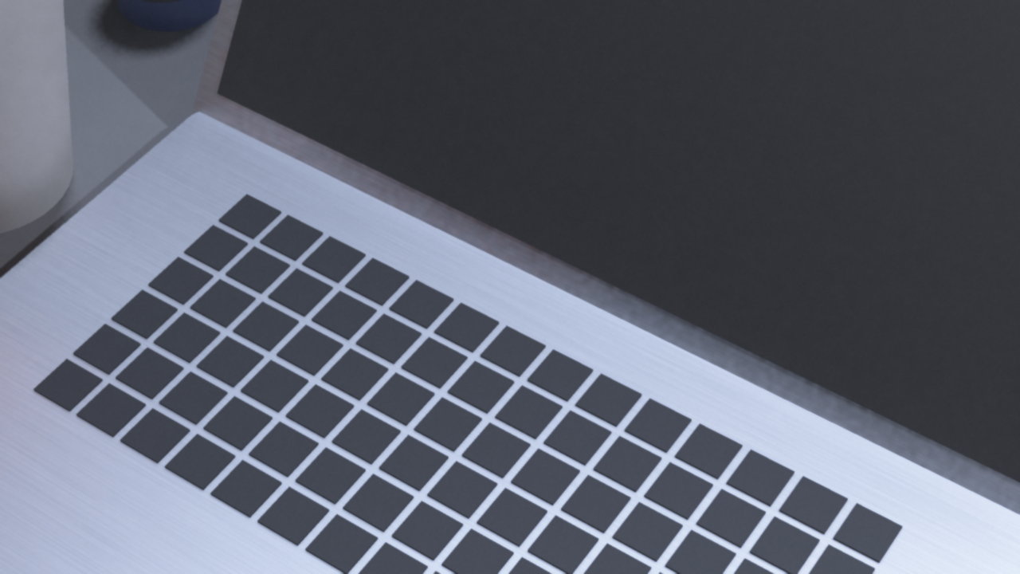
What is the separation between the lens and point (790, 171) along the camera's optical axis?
2.021 feet

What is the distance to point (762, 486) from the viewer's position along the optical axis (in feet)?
1.982

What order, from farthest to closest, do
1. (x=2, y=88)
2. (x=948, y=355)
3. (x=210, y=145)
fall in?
(x=210, y=145)
(x=2, y=88)
(x=948, y=355)

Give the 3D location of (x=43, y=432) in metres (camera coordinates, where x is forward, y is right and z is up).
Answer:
(0.620, -0.152, -0.047)

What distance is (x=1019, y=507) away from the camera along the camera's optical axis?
1.961 feet

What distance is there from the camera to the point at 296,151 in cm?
70.6

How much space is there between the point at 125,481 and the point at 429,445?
9.8cm

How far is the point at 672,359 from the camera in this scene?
25.25 inches

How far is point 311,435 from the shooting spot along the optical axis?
61.9cm

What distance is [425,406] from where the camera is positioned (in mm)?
627

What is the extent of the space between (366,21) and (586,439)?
0.176 m

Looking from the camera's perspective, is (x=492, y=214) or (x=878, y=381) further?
(x=492, y=214)

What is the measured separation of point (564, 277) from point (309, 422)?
0.105 meters

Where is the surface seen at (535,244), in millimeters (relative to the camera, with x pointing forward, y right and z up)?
(664, 9, 15)

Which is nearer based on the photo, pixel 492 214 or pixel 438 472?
pixel 438 472

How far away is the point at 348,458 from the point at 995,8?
0.245 m

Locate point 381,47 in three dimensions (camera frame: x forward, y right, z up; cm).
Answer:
(68.2, -4.6, 8.6)

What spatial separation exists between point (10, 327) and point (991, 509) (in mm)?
331

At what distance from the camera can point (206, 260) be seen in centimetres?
67.1

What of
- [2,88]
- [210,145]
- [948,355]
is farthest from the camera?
[210,145]

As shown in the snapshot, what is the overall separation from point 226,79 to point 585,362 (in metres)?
0.184

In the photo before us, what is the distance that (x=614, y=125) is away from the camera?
0.643 meters
